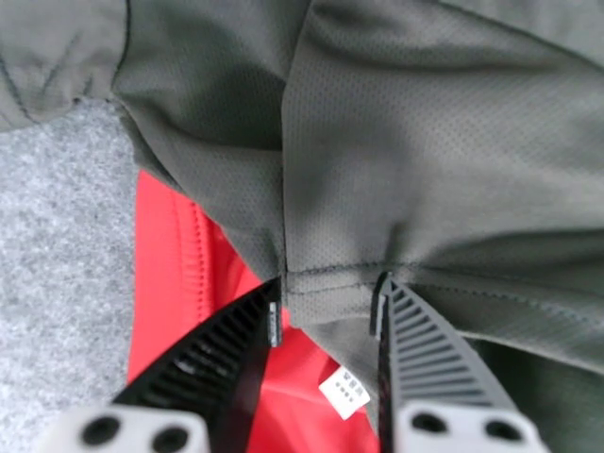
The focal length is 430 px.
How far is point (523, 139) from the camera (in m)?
0.114
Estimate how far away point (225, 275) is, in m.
0.147
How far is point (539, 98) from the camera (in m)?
0.113
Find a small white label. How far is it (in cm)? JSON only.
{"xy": [345, 391], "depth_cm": 14.7}
